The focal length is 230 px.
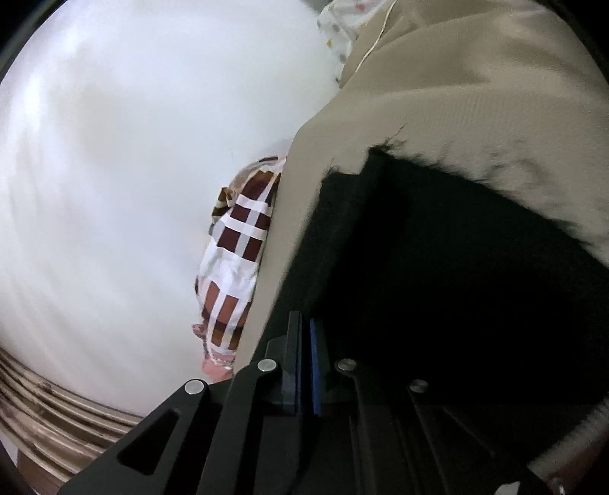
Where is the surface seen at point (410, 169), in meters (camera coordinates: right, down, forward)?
(0.063, -0.053, 0.120)

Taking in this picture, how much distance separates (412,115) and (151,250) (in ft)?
2.52

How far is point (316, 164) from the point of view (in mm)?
308

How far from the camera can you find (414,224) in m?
0.11

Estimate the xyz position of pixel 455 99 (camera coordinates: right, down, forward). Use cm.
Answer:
(9.6, -10.1, 10.0)

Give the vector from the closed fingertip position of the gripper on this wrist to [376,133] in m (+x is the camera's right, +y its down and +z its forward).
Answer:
(0.062, -0.145, 0.047)

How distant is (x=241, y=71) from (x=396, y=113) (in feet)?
1.87

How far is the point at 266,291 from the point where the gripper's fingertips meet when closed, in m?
0.33

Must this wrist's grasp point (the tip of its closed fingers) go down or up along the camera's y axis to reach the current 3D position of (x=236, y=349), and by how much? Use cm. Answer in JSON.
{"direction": "down", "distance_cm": 21.8}

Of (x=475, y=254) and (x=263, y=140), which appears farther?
(x=263, y=140)

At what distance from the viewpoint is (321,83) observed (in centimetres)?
53.7

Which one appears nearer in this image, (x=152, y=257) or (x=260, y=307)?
(x=260, y=307)

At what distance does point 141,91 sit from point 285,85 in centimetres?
43.4

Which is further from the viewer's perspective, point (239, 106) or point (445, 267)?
point (239, 106)

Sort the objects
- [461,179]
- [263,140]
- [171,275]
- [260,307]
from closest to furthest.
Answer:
1. [461,179]
2. [260,307]
3. [263,140]
4. [171,275]

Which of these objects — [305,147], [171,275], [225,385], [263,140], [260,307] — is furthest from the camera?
[171,275]

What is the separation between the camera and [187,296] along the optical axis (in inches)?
28.97

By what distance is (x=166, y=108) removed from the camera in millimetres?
478

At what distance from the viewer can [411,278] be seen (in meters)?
0.11

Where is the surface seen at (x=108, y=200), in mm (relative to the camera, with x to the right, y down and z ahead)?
(-616, -186, 533)

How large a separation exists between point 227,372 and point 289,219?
55.0cm

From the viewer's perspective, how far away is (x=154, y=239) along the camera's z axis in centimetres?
63.2

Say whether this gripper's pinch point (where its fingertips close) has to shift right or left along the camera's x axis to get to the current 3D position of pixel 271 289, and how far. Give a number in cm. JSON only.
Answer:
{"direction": "left", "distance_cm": 5.8}

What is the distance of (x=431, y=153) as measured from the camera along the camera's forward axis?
0.12m

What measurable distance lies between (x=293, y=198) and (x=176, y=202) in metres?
0.42

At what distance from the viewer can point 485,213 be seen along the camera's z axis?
0.262 feet

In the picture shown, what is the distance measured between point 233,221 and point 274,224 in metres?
0.11
